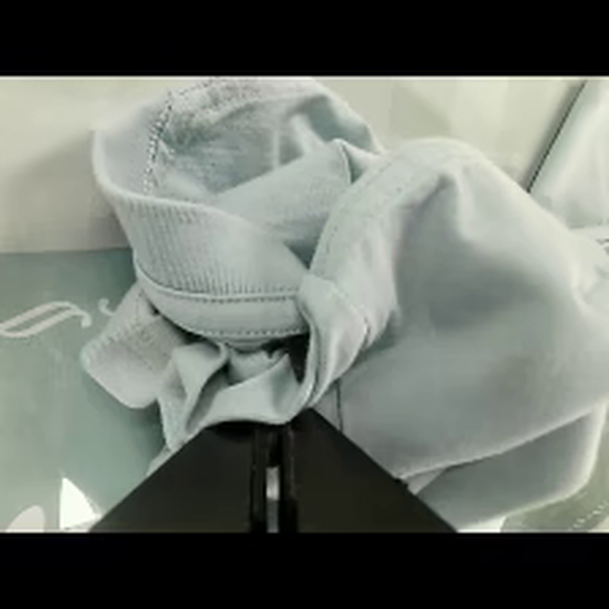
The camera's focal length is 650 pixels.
> How far is the spot at x=69, y=123 from me, looking through this camera?
17.5 cm.
> How far is the spot at x=384, y=107 from me, looking through this camera?
25.4 cm.
> How far is the spot at x=96, y=411 from me, looking through this camera?
20.2 cm.
> How far is the spot at x=66, y=384 from me, looking through this camera?
19.3 cm.
> How far is the spot at x=110, y=436 from me, looking through this camera?
20.7 cm.
